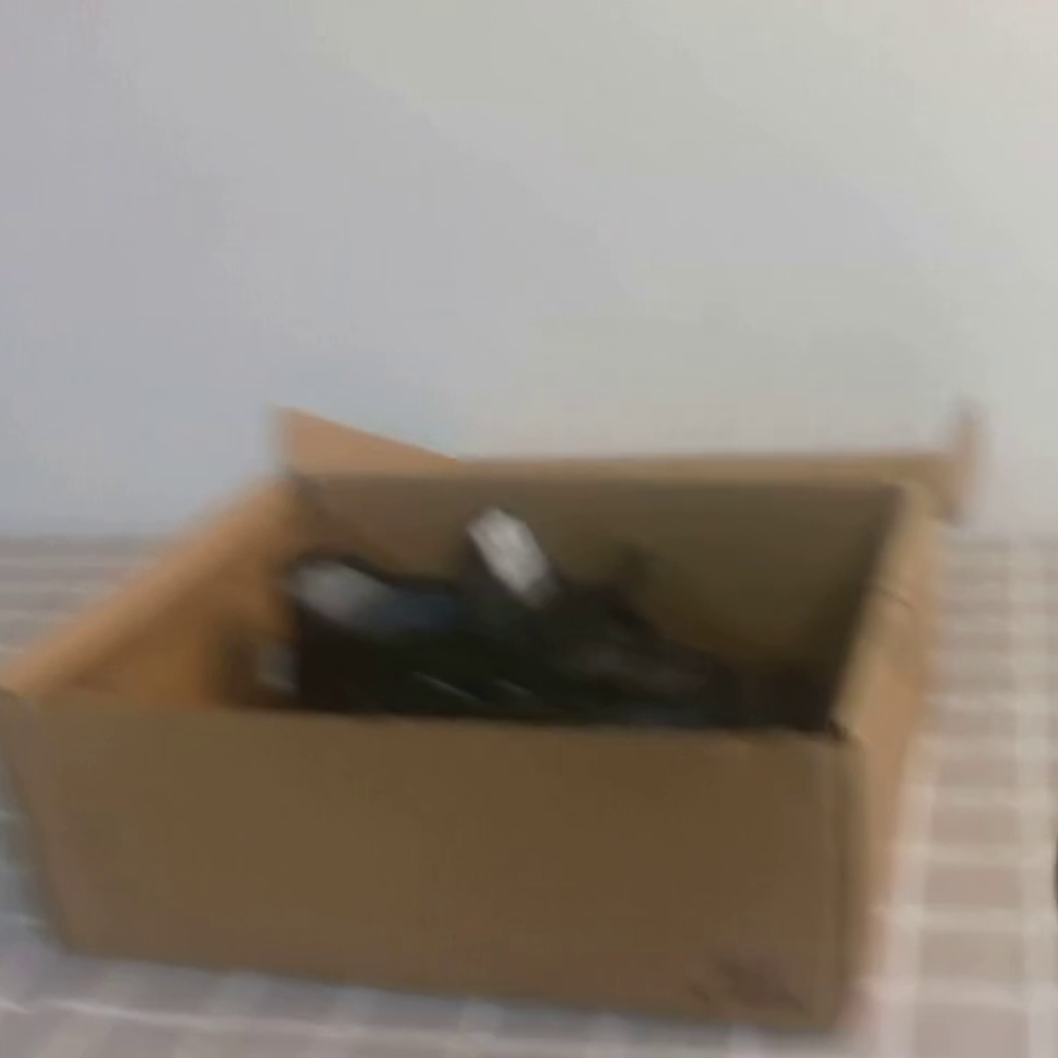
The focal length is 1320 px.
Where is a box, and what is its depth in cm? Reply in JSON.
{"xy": [660, 871], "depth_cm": 44.1}
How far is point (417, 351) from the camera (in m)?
0.79
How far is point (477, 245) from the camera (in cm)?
75.2
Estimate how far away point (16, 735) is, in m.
0.47
